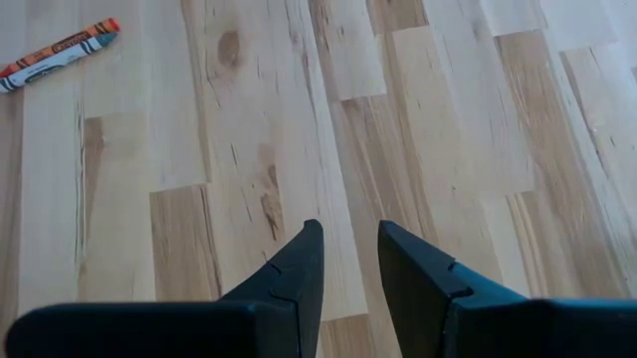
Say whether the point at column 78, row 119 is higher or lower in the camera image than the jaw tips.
higher
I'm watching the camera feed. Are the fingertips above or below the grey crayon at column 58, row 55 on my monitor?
below
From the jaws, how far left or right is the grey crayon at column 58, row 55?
209 millimeters to the left
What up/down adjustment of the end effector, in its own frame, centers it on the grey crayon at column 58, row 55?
59 millimeters up
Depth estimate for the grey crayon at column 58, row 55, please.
237 millimeters
